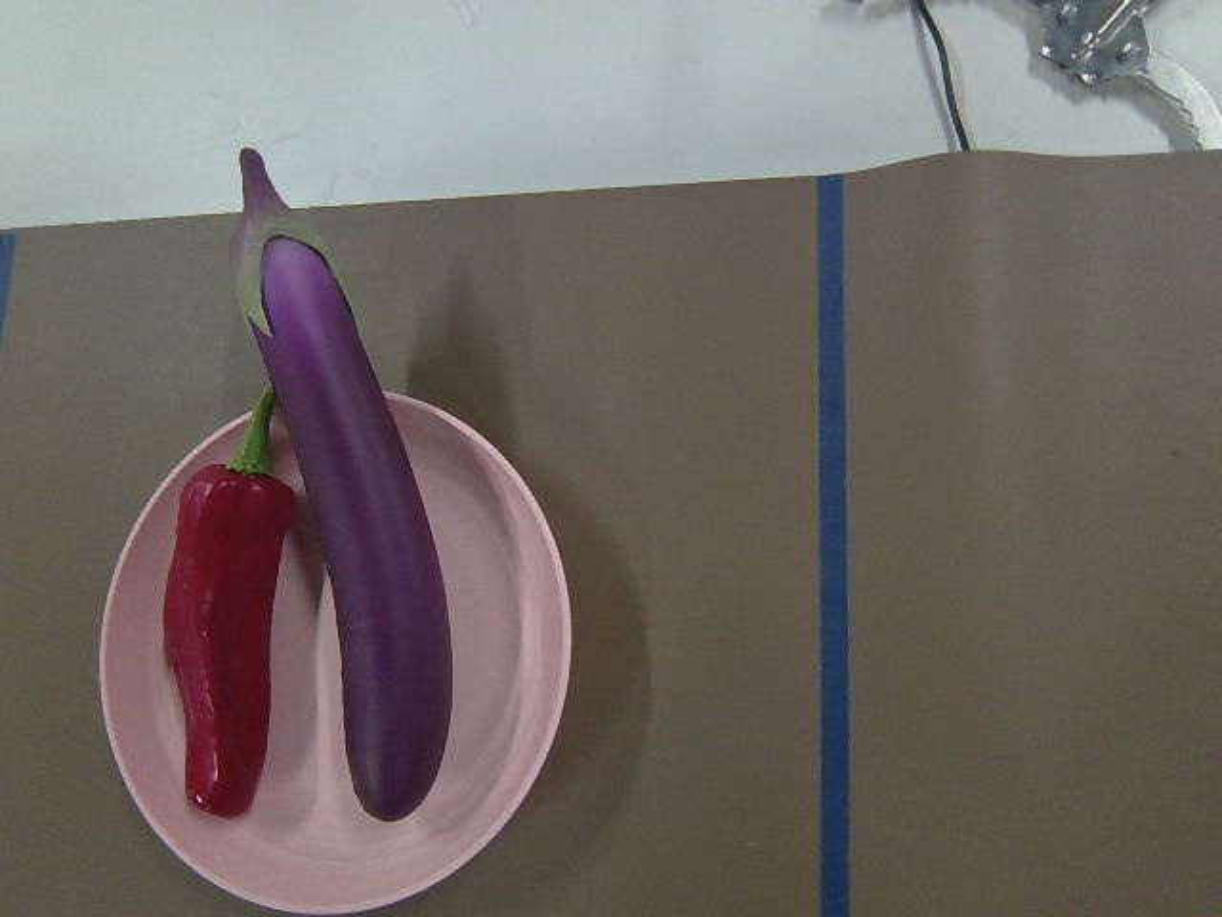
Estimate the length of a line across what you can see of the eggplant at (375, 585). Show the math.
True span ~ 22.4 cm
Opposite edges: (287, 206), (425, 798)
Span in pixels = sqrt((425 - 287)**2 + (798 - 206)**2) = 608 px
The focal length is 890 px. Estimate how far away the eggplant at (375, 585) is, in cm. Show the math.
Distance = focal length * true span / span in pixels = 890 * 22.4 / 608 = 32.8 cm
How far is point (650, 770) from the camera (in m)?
0.340
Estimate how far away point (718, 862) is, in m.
0.329
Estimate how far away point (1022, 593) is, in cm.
32.2
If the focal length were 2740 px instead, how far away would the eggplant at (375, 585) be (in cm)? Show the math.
Distance = focal length * true span / span in pixels = 2740 * 22.4 / 608 = 100.9 cm
